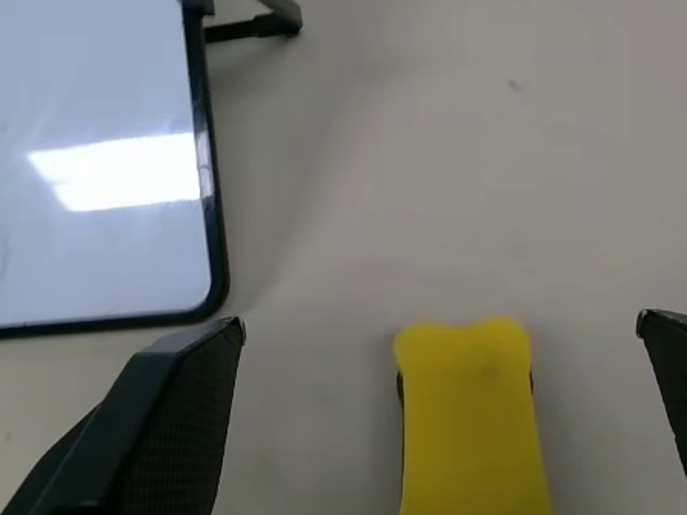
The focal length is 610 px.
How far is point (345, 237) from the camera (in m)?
0.195
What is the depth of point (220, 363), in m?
0.090
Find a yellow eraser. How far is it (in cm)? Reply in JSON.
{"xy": [477, 458], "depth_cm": 14.4}
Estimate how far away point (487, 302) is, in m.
0.179
